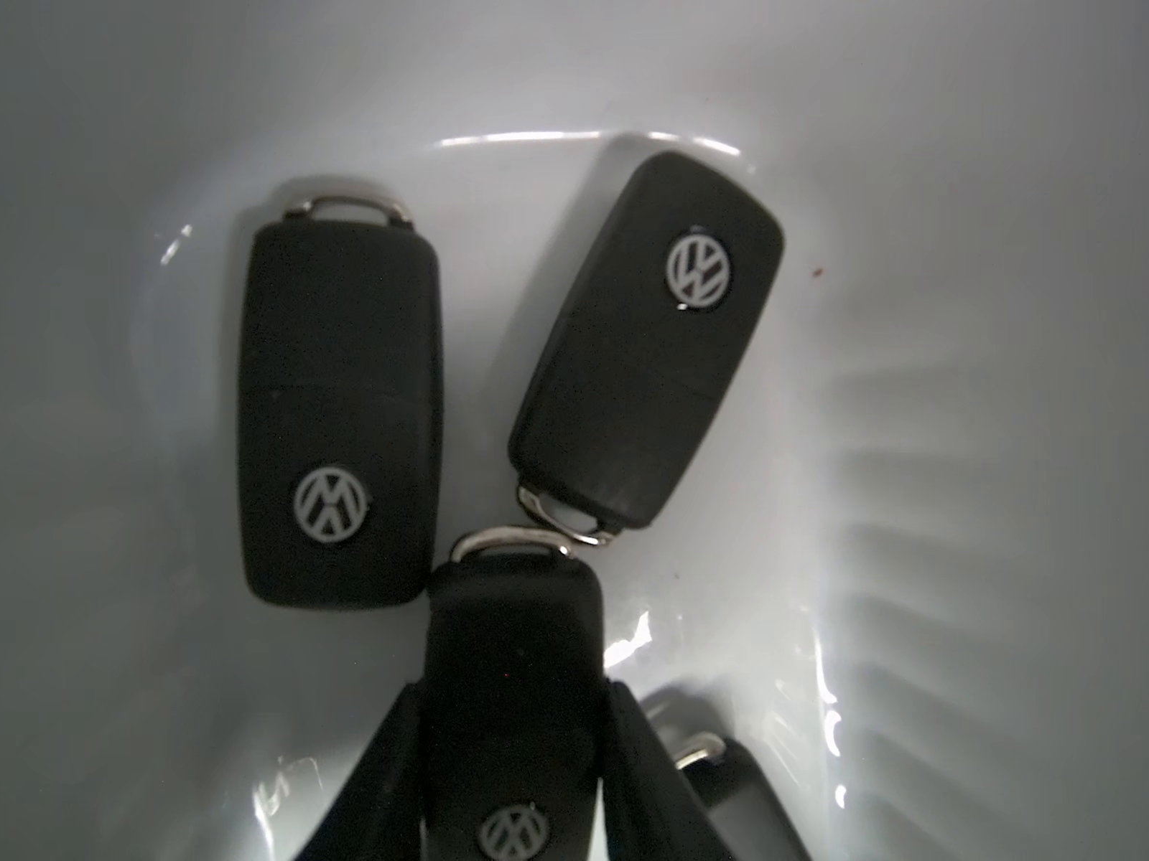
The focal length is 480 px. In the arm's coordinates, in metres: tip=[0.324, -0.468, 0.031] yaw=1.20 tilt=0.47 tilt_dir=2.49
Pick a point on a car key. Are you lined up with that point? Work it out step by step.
Car key: pixel (516, 619)
Where the gripper would land: (522, 705)
Error right in the picture: about -0.003 m
Error up in the picture: about 0.021 m
Picture right, in the arm's axes = (cos(yaw), sin(yaw)) = (cos(1.20), sin(1.20)) = (0.362, 0.932)
Picture up, in the arm's axes = (-sin(yaw), cos(yaw)) = (-0.932, 0.362)
Move = error right * picture right + error up * picture up = -0.003 * (0.362, 0.932) + 0.021 * (-0.932, 0.362) = (-0.021, 0.005) m
Goal = tip + move = (0.324, -0.468) + (-0.021, 0.005) = (0.303, -0.463) m
Distance to move = sqrt((-0.021)^2 + 0.005^2) = 0.022 m
Lined up (within 0.02 m)? 0.022 >= 0.02, so no
